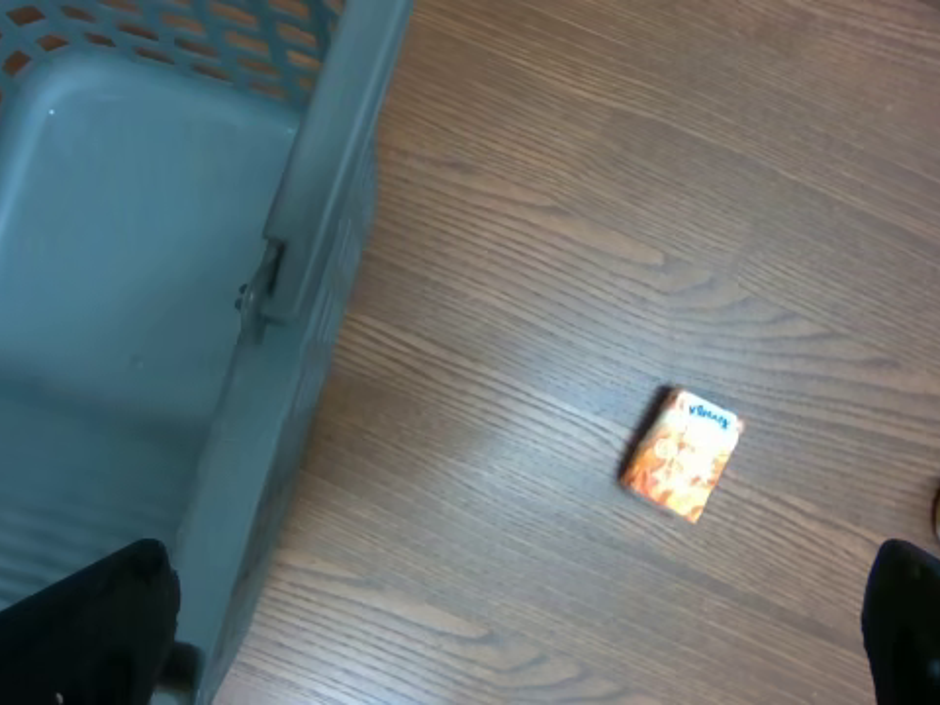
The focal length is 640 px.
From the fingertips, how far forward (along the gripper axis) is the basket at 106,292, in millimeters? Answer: ~308mm.
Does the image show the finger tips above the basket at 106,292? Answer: No.
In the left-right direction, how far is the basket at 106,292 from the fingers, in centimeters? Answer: Left 24.5cm.
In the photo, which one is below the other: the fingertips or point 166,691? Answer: Point 166,691.
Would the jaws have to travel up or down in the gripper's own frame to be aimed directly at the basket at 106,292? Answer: Down.
